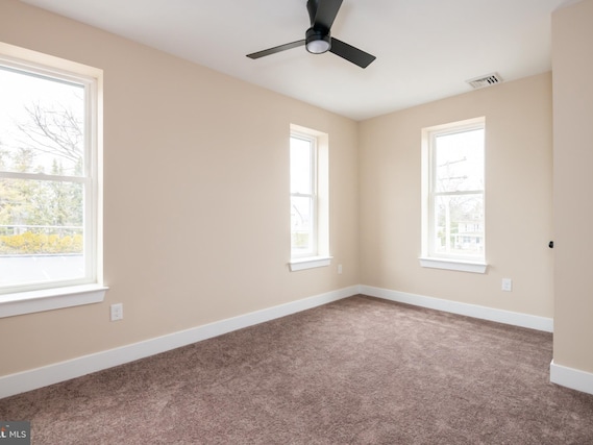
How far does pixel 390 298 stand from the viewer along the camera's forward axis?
469 cm

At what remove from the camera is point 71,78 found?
257 centimetres

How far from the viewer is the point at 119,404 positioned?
6.75ft

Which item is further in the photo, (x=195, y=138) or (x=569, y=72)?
(x=195, y=138)

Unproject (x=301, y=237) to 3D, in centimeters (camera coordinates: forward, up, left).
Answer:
(445, -19, -7)

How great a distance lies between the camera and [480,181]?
395 cm

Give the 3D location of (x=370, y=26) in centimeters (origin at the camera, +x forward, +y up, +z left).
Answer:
(255, 149, -56)

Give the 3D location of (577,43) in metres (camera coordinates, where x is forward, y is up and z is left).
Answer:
(2.28, 1.21, -1.90)

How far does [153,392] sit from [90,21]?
2.70 m

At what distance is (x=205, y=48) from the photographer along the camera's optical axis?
113 inches

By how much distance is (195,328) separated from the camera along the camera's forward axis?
123 inches

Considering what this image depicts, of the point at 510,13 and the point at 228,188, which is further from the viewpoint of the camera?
the point at 228,188

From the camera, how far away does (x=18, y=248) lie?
91.7 inches

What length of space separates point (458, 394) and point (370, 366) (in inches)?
25.0

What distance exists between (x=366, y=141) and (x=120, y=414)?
4301 millimetres

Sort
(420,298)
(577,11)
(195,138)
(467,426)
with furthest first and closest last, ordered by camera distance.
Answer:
1. (420,298)
2. (195,138)
3. (577,11)
4. (467,426)

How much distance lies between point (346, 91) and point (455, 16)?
151 centimetres

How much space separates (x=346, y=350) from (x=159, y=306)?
5.49ft

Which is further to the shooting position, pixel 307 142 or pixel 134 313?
pixel 307 142

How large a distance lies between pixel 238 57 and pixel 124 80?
99cm

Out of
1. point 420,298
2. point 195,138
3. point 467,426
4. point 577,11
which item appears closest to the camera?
point 467,426

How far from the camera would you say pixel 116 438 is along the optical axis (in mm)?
1740

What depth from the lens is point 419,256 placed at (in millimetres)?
4383
